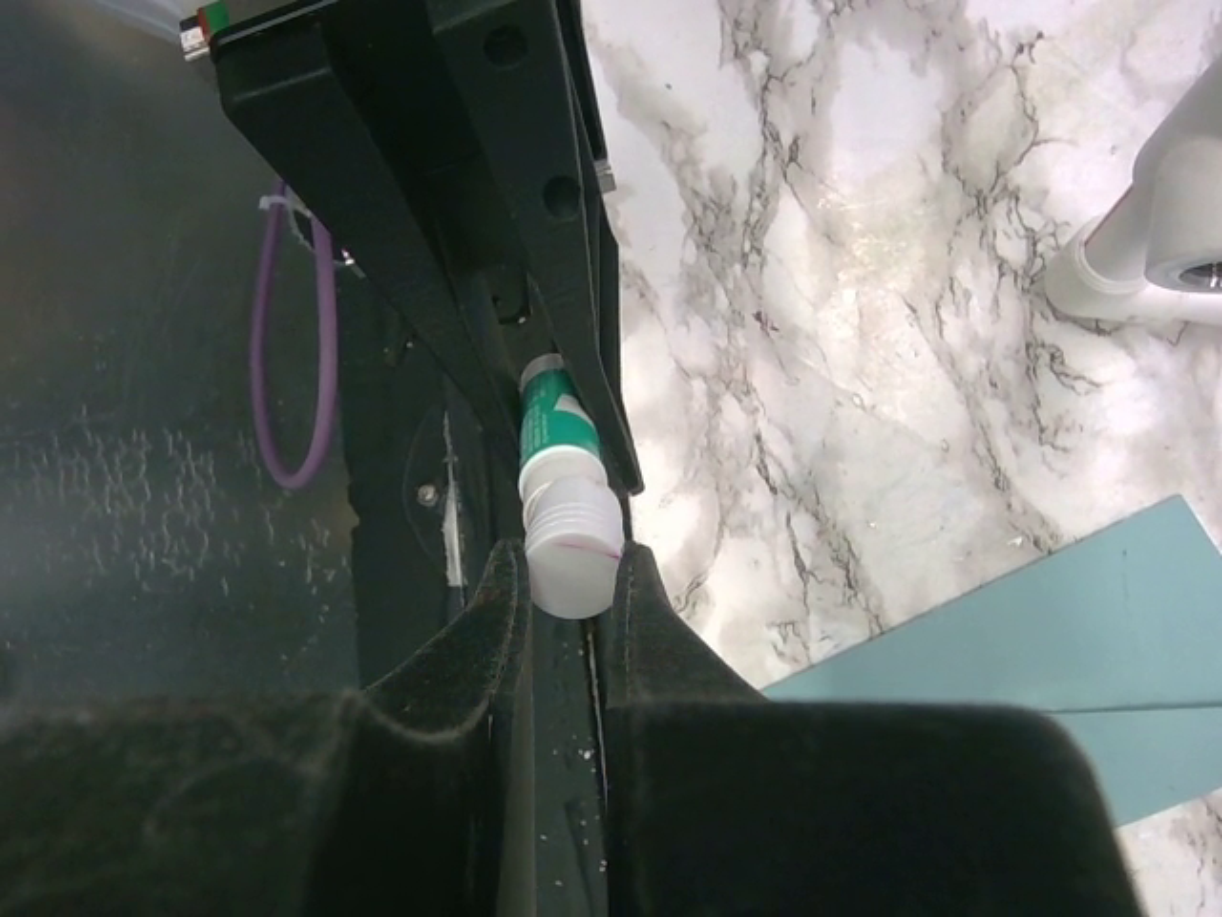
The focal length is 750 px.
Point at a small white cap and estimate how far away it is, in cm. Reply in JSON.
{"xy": [575, 535], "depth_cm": 13.3}
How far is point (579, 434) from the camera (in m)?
0.171
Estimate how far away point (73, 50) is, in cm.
49.0
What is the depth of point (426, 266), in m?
0.160
